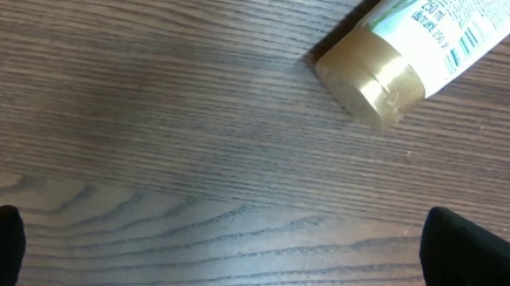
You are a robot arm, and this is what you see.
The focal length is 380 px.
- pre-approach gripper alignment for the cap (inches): 3 right; 0 up
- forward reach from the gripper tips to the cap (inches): 3
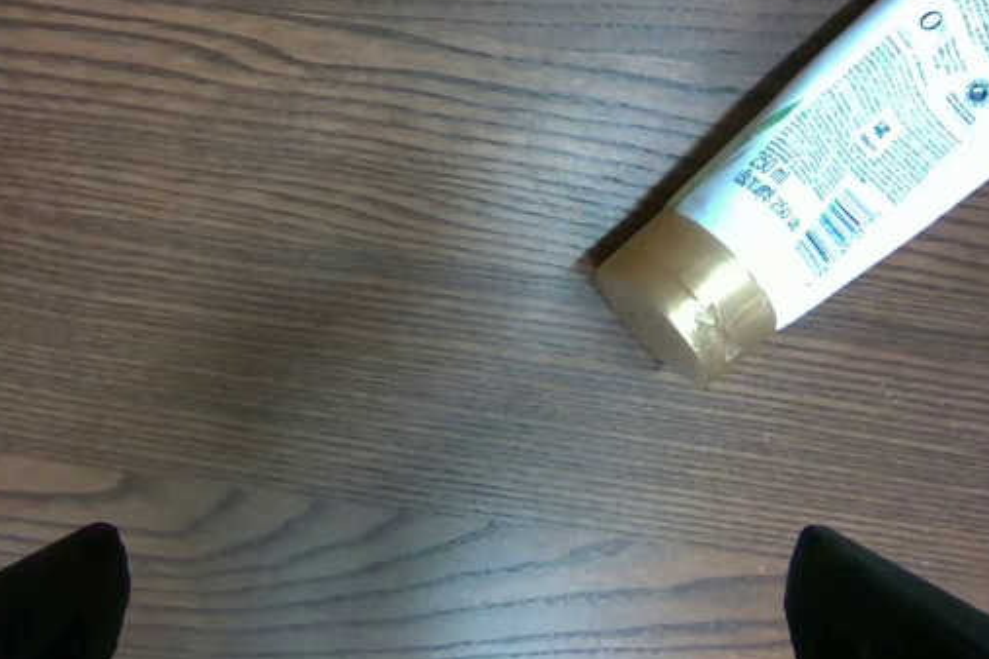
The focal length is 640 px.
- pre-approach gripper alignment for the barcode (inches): 4 right; 1 up
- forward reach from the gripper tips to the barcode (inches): 4
